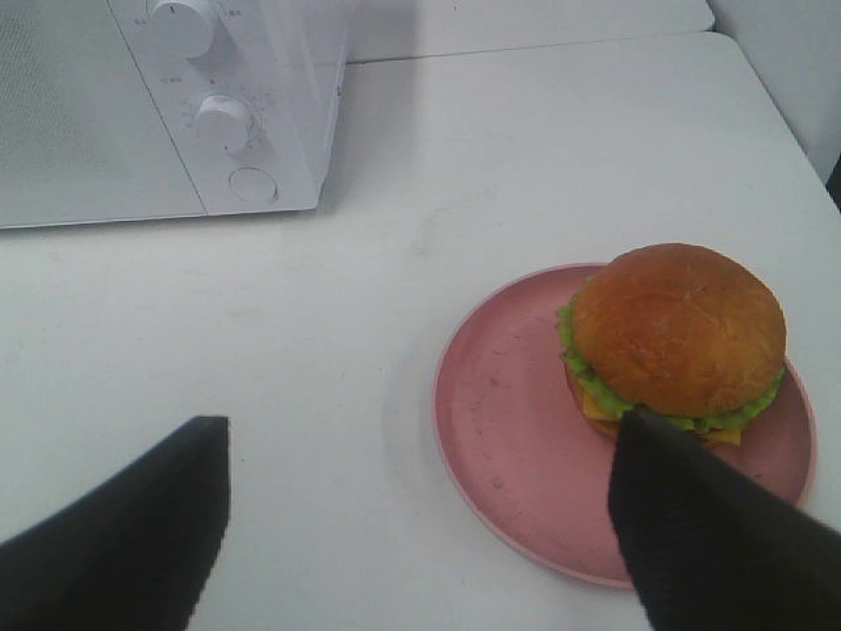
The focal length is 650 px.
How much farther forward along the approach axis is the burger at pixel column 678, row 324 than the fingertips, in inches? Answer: ~7.5 inches
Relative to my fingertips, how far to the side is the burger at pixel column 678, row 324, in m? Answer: 0.130 metres right
